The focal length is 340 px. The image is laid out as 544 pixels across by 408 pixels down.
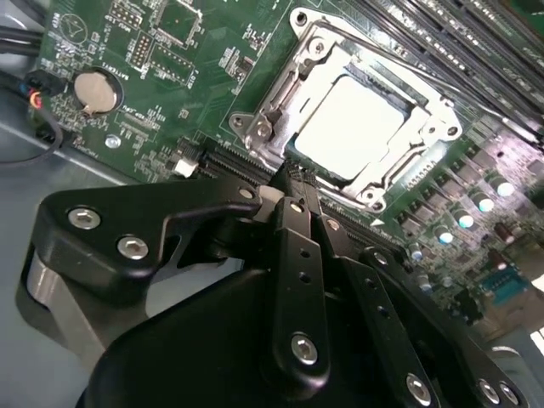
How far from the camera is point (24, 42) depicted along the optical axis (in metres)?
0.165

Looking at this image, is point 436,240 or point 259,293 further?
point 436,240

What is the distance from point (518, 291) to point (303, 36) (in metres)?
0.207

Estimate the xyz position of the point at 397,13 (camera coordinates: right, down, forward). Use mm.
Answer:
(54, -80, 141)

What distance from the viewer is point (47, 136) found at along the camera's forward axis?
17.3cm

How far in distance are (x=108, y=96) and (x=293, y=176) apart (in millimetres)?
98

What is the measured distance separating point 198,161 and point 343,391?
0.433ft

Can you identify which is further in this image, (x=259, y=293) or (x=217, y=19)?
(x=217, y=19)

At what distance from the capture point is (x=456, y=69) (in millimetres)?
153

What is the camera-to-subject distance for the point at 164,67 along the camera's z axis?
159 millimetres

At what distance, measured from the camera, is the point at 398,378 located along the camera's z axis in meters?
0.065

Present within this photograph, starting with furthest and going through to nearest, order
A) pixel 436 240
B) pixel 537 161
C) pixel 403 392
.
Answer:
pixel 436 240 > pixel 537 161 > pixel 403 392

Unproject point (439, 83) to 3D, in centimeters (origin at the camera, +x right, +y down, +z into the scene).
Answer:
(7.9, -5.6, 15.7)

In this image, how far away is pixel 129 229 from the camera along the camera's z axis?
0.074 metres

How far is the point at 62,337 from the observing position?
0.074m

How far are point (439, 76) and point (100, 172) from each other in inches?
7.10

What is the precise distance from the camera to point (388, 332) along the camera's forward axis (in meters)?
0.076

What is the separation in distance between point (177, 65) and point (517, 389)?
6.72 inches

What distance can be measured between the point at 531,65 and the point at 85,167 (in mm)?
225

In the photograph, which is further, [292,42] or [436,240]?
[436,240]

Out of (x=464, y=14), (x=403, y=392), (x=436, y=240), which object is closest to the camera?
(x=403, y=392)

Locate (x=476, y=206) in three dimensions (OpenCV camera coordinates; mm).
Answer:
(120, 3, 195)

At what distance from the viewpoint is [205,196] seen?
98 mm
